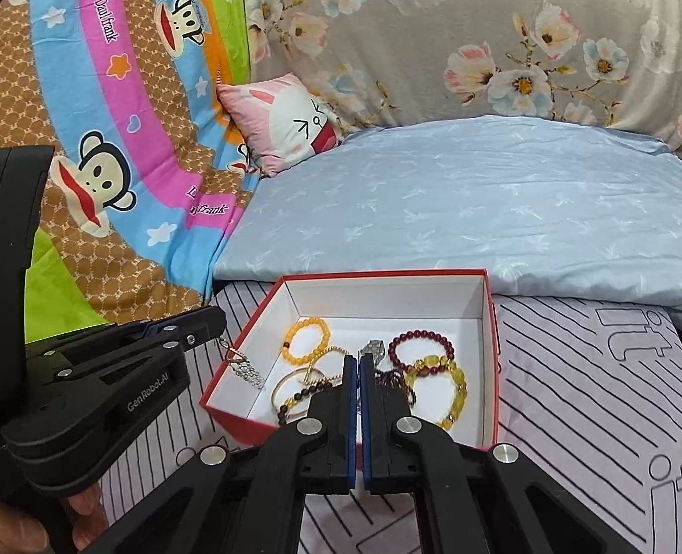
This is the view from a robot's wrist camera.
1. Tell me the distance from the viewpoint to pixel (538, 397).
~21.3 cm
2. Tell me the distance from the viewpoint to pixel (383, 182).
~61.4 cm
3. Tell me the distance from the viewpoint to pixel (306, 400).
~28.2 cm
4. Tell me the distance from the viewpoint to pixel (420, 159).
~69.5 cm
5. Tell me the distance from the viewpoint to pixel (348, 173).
~71.0 cm
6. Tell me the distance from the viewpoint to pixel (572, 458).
~15.7 cm
